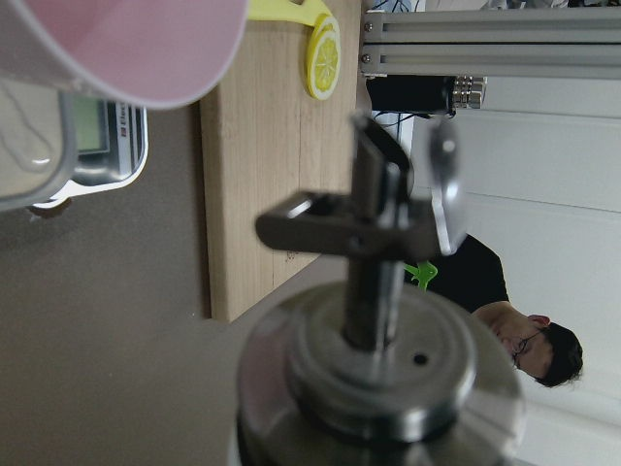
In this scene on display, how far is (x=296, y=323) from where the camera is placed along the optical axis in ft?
0.616

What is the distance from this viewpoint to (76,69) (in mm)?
80

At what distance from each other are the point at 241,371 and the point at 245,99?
19.4 cm

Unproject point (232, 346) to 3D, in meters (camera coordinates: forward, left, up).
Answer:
(0.376, 0.066, -0.096)

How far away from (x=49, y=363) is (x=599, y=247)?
2453 mm

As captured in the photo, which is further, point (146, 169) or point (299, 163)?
point (299, 163)

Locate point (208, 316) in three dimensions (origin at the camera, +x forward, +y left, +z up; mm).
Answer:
(338, 78, -64)

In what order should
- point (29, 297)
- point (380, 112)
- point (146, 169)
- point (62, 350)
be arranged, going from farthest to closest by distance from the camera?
point (380, 112) → point (146, 169) → point (62, 350) → point (29, 297)

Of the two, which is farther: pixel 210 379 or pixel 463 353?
pixel 210 379

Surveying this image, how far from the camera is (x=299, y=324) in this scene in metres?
0.187

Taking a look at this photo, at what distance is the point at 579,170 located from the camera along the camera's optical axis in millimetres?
2117

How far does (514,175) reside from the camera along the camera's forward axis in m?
2.243

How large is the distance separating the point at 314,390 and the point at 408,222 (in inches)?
2.68

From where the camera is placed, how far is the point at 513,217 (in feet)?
7.528

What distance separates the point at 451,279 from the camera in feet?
5.039

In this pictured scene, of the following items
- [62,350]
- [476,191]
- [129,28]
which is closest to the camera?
[129,28]

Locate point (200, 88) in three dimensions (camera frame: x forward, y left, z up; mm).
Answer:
(110, 27, 35)

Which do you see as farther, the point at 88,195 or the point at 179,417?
the point at 179,417

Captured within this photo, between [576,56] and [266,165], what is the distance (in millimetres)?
318

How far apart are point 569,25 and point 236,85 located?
33.1cm

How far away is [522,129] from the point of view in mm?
2181

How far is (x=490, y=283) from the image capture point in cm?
152.4

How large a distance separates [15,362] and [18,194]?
9.3cm
